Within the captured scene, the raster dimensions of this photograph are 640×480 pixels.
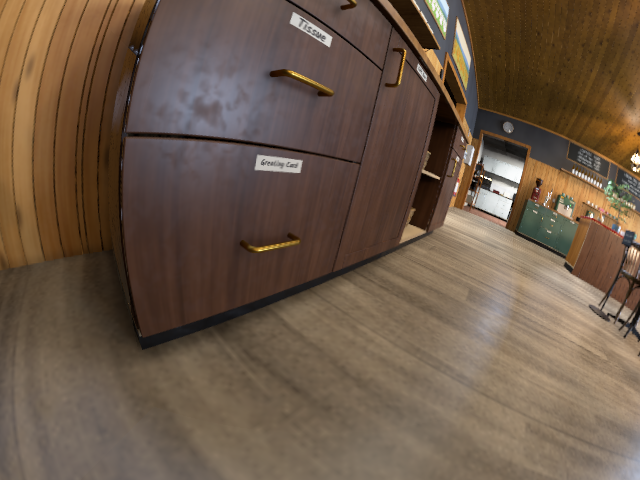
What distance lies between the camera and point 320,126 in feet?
1.528

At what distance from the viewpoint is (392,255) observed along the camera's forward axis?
4.273 feet

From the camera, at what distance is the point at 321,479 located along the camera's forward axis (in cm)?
26.2

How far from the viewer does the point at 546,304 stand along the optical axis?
3.585ft

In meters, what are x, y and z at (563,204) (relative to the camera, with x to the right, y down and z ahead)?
(5.645, -0.823, 3.672)

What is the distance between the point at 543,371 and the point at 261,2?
4.139ft

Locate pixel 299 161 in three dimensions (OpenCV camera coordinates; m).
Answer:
(-0.040, -0.153, 0.464)

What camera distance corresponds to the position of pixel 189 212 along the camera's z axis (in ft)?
1.095

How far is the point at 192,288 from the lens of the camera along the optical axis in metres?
0.386

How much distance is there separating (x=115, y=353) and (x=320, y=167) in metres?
0.615

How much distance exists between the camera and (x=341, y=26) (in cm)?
37.6

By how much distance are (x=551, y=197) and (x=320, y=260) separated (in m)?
6.620

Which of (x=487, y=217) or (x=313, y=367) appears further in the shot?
(x=487, y=217)

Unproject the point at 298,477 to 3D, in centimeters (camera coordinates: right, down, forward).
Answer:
(-3.4, 37.7, 26.0)

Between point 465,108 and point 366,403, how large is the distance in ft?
16.574

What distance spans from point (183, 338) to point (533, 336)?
1305 mm

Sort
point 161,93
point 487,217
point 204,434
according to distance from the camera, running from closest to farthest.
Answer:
point 161,93 → point 204,434 → point 487,217

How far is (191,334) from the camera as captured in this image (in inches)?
19.60

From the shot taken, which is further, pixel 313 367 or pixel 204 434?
pixel 313 367

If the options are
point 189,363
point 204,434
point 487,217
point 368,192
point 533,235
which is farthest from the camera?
point 487,217

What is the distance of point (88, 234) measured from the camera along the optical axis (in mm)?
600

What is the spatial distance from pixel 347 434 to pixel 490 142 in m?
10.241

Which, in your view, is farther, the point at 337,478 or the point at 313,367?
the point at 313,367
